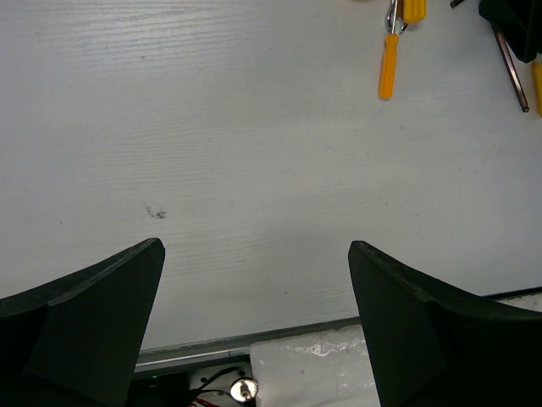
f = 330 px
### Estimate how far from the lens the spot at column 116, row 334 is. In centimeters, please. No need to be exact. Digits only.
11

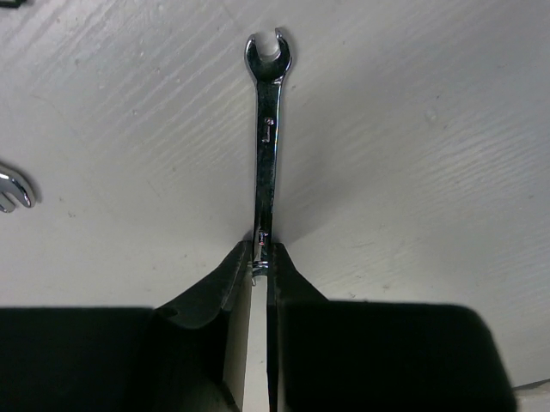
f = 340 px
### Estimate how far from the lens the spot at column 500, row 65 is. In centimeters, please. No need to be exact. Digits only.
10

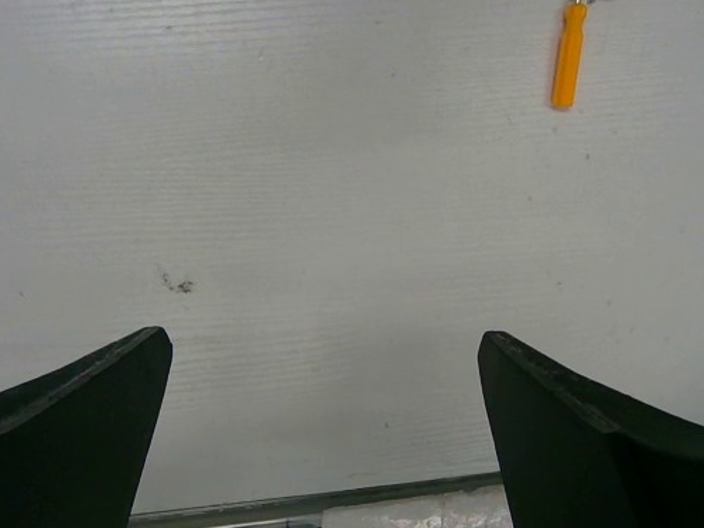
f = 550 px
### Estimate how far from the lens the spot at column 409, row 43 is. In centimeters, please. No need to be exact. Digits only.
28

